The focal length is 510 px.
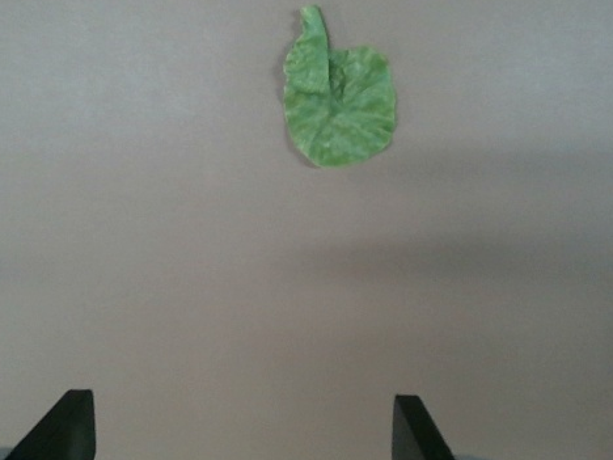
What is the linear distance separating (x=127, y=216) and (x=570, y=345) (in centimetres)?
48.2

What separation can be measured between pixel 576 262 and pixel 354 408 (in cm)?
27.7

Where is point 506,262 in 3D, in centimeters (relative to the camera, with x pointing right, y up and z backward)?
(20.4, -3.3, -53.1)

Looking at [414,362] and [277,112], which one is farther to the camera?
[414,362]

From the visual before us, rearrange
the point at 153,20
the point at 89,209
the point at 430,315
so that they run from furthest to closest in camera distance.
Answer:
the point at 430,315
the point at 89,209
the point at 153,20

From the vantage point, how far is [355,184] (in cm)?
50.7

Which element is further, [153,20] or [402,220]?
[402,220]

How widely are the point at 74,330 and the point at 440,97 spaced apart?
44.4 cm

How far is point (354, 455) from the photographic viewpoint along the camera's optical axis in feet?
1.86

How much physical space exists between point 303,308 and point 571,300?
280 millimetres

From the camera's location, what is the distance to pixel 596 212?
20.66 inches

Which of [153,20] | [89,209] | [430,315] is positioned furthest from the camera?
[430,315]

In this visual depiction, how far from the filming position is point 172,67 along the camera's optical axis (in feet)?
1.56

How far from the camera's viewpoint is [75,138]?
484mm

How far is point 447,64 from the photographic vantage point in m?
0.49

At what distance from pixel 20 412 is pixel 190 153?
13.63 inches

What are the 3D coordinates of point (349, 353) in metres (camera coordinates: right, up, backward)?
(0.044, -0.130, -0.543)

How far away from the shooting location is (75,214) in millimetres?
499

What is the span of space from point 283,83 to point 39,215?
278 mm

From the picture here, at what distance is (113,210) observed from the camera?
0.50m

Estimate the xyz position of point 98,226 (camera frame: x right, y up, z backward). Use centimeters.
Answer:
(-21.1, 0.4, -50.3)

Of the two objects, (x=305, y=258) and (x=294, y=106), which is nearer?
(x=294, y=106)

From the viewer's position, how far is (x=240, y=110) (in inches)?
19.17
